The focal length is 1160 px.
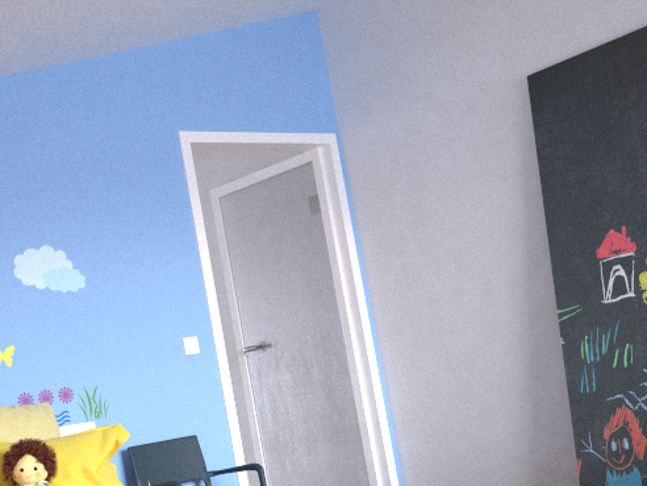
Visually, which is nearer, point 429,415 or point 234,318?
point 429,415

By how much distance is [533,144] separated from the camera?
17.9ft

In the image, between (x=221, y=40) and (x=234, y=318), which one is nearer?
(x=221, y=40)

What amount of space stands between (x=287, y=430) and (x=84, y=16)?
113 inches

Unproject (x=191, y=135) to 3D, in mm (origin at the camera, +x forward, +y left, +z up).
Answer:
(5713, 647, 525)

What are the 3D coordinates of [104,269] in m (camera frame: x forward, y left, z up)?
(5.23, 0.99, -0.12)

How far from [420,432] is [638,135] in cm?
196

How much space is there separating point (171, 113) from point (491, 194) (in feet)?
5.19

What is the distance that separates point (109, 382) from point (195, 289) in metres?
0.67

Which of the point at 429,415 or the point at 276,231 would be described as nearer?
the point at 429,415

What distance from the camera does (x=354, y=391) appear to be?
6.21m

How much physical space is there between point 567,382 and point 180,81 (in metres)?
2.34

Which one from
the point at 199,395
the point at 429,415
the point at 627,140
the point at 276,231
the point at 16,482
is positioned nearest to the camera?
the point at 16,482

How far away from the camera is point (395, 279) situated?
20.1ft

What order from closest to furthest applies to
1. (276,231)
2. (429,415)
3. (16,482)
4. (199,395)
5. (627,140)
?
(16,482) → (627,140) → (199,395) → (429,415) → (276,231)

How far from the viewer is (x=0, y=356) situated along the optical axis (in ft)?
15.8

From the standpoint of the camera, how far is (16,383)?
15.8 ft

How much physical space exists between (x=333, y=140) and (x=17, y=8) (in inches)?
98.6

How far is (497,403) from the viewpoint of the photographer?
5651 millimetres

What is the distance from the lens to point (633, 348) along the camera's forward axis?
491 cm

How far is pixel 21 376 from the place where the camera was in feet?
15.9

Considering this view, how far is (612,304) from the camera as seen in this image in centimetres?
500

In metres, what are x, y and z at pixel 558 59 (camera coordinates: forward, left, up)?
(5.33, -1.04, 0.80)
